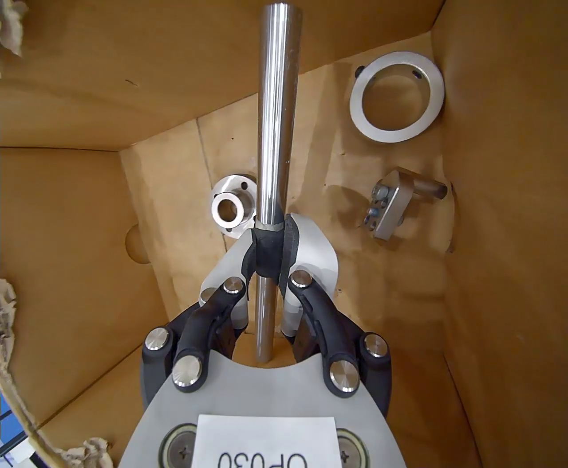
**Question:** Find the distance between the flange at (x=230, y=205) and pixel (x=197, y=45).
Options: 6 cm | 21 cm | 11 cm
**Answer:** 11 cm

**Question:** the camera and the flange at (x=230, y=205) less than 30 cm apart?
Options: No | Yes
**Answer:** Yes

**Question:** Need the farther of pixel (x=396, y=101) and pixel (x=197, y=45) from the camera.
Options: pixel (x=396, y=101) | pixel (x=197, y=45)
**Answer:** pixel (x=396, y=101)

